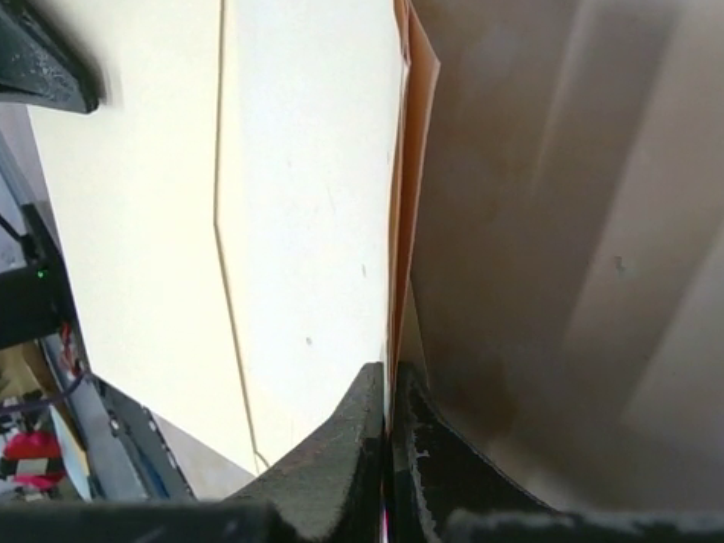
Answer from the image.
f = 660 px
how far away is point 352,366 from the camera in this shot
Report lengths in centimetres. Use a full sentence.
The z-distance from the camera to point 352,366 is 16.5 centimeters.
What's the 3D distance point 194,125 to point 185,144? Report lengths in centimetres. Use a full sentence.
The 3D distance between point 194,125 and point 185,144 comes to 0.8 centimeters.
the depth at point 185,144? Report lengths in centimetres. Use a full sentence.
Seen from the camera, point 185,144 lies at a depth of 18.5 centimeters.
